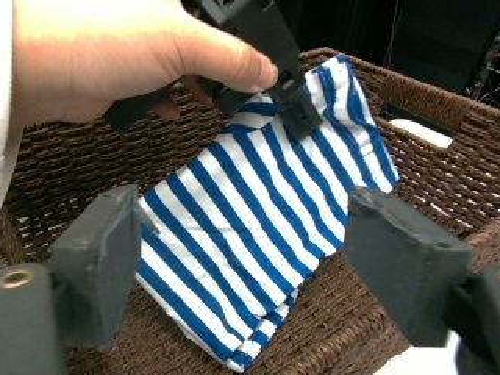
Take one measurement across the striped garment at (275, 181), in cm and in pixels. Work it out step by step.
Actual span ≈ 20.4 cm
Endpoints: (168, 315), (356, 81)
Span in pixels = sqrt((356 - 168)^2 + (315 - 81)^2) = 300 px
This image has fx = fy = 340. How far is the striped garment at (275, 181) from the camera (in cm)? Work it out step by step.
Depth = focal length * actual span / span in pixels = 340 * 20.4 / 300 = 23.1 cm
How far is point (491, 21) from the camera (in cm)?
121.4
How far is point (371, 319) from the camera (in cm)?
14.1
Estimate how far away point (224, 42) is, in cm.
15.6
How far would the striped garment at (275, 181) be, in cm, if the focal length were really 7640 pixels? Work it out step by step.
Depth = focal length * actual span / span in pixels = 7640 * 20.4 / 300 = 519.5 cm
